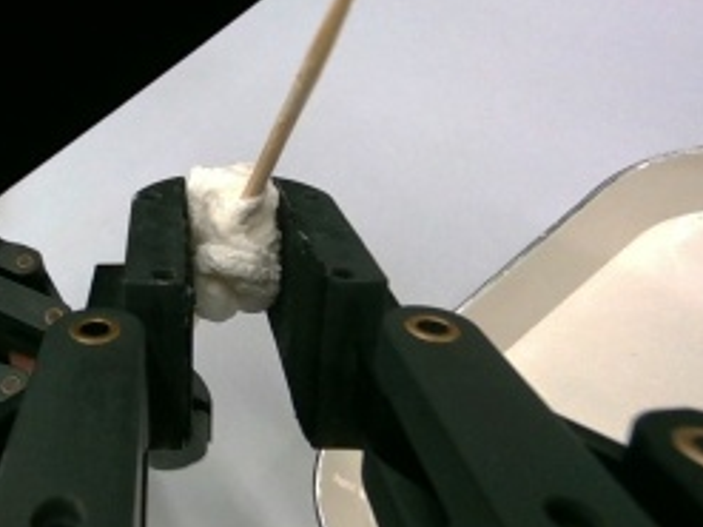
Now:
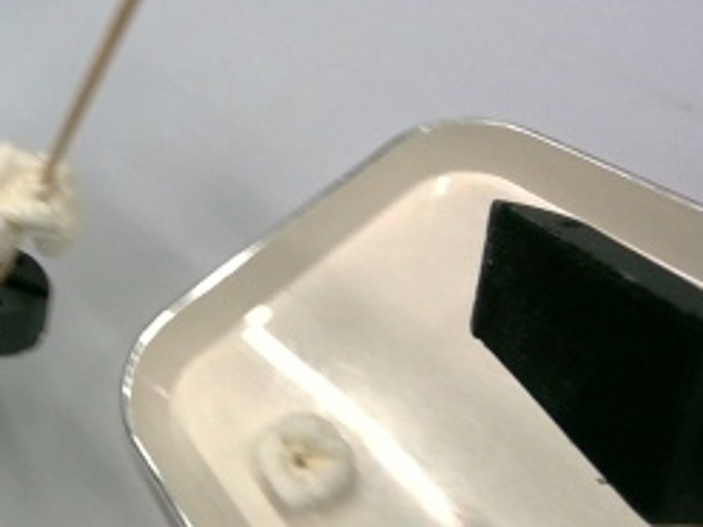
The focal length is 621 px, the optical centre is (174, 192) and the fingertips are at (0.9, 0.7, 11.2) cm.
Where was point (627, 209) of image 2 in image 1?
out of view
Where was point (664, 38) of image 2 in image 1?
out of view
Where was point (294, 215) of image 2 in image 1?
[492, 281]
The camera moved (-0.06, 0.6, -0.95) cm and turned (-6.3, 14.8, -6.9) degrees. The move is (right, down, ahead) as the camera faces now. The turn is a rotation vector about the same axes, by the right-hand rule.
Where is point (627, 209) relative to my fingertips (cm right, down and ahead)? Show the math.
Match in image 1: out of view, so can't triangulate
Depth ≈ 17.1 cm
Right of the camera = (x - centre x) · depth / focal length = (627 - 174) · 17.1 / 621 = 12.5 cm
Down from the camera = (y - centre y) · depth / focal length = (209 - 192) · 17.1 / 621 = 0.5 cm
From the fingertips = (right, down, depth) - fingertips = (12.5, 0.5, 17.1) - (0.9, 0.7, 11.2) = (11.6, -0.2, 5.9) cm
Between the fingers? no
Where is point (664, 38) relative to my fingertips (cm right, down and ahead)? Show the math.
Match in image 1: out of view, so can't triangulate
Depth ≈ 22.5 cm
Right of the camera ≈ 18.0 cm
Down from the camera ≈ -5.7 cm
From the fingertips = (right, down, depth) - fingertips = (18.0, -5.7, 22.5) - (0.9, 0.7, 11.2) = (17.1, -6.4, 11.3) cm
Between the fingers? no
